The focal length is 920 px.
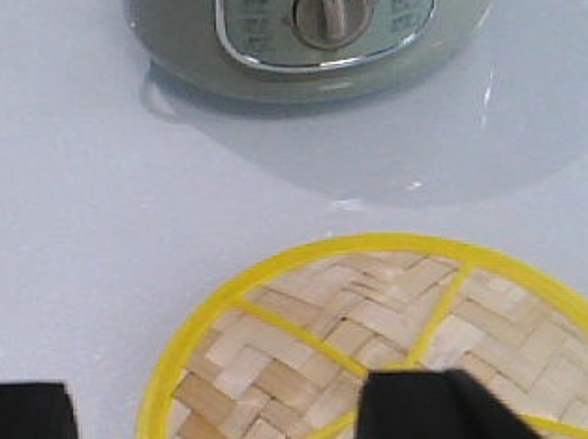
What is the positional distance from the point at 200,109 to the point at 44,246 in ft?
0.459

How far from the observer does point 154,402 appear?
1.340ft

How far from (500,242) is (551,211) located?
0.036 metres

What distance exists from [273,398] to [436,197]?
0.575ft

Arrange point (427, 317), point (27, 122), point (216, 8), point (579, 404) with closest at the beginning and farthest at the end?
1. point (579, 404)
2. point (427, 317)
3. point (216, 8)
4. point (27, 122)

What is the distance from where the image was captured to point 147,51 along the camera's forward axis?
58.2 centimetres

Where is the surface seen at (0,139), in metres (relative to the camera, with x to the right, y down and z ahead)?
(-0.187, -0.051, 0.577)

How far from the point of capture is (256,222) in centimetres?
51.1

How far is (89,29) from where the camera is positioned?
2.164ft

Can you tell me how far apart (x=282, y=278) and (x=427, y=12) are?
0.177 metres

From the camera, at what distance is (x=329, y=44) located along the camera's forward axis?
505 millimetres

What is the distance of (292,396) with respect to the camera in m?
0.389

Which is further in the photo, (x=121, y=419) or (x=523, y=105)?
(x=523, y=105)

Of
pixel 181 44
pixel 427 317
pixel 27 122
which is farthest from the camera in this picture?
pixel 27 122

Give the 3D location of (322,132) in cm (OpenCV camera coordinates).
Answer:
(1.7, -5.3, 56.1)

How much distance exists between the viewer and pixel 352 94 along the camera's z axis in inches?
21.79

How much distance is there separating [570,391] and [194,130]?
27.6cm

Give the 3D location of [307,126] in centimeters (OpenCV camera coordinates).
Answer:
(0.8, -5.7, 56.5)

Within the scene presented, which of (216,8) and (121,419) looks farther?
(216,8)

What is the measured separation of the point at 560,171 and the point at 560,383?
0.163 metres

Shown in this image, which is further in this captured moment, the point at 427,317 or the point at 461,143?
the point at 461,143

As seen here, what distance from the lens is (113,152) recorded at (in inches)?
22.06

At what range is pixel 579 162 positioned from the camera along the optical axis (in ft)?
1.734
